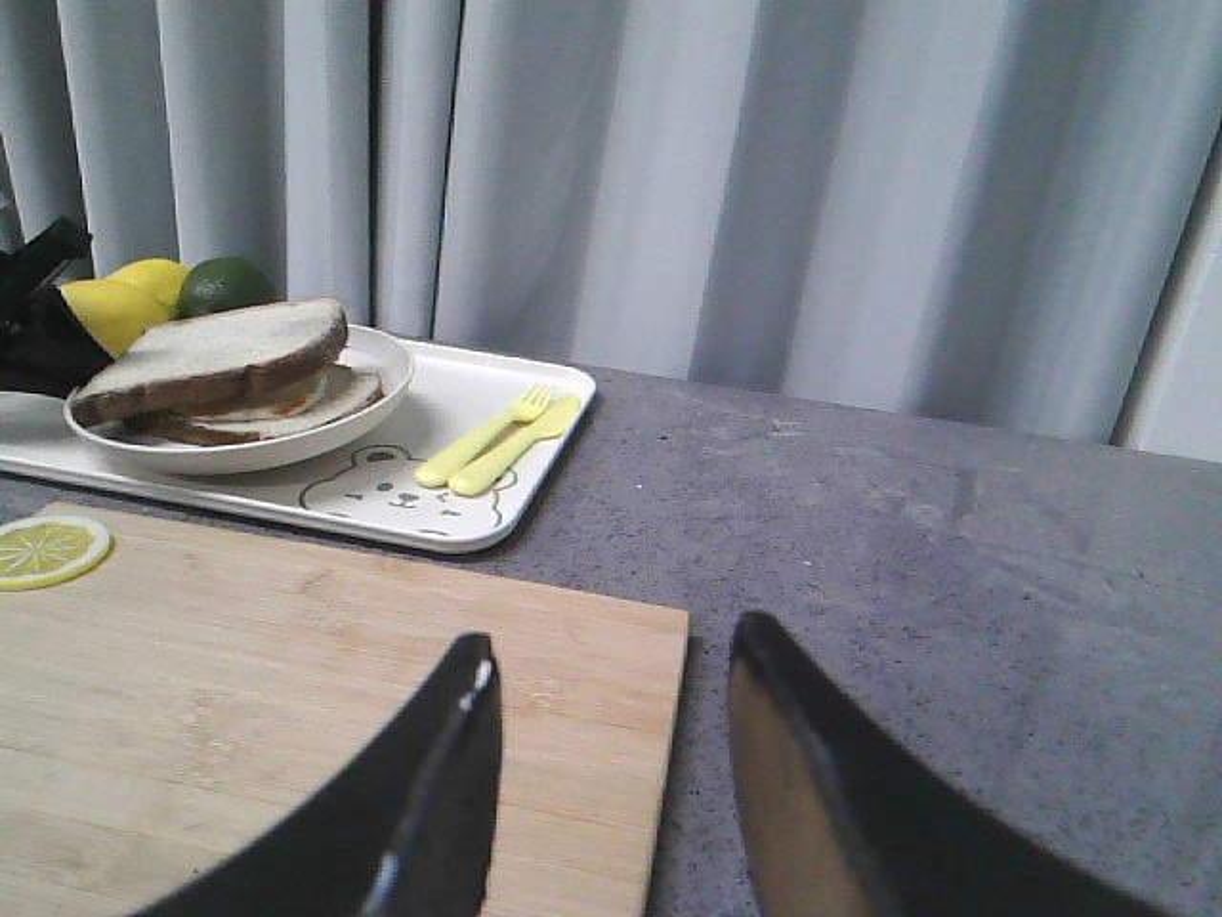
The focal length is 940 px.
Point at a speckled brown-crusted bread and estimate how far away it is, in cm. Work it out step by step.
Position in the image: (235, 354)
Edge pixels: (88, 382), (345, 335)
Size in the image = sqrt((345 - 88)^2 + (382 - 335)^2) = 261 px
Real size ≈ 14.5 cm
Depth = focal length * real size / size in the image = 940 * 14.5 / 261 = 52.2 cm
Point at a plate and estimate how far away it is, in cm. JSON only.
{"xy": [371, 352], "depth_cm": 65.0}
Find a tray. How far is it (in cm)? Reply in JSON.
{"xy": [358, 491], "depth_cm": 53.6}
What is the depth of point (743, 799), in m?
0.105
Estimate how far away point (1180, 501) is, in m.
0.640
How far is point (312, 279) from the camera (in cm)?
79.8
